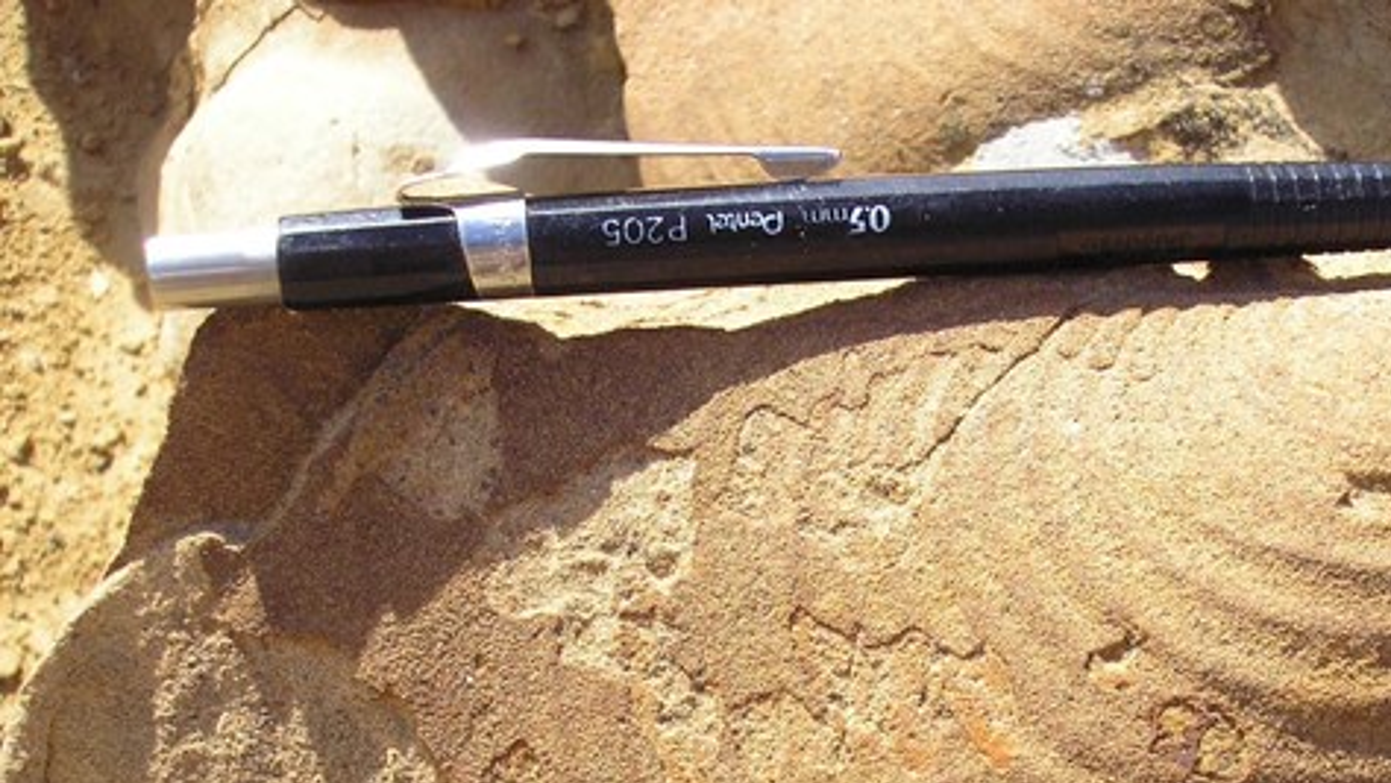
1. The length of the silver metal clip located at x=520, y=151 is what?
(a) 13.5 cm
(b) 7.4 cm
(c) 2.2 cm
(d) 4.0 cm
d
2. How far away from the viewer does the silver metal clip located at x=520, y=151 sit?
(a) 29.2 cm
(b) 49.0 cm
a
